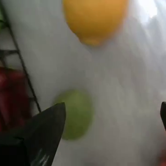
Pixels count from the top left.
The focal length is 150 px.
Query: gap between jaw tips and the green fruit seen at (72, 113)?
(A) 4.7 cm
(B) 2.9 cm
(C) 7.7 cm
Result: (C)
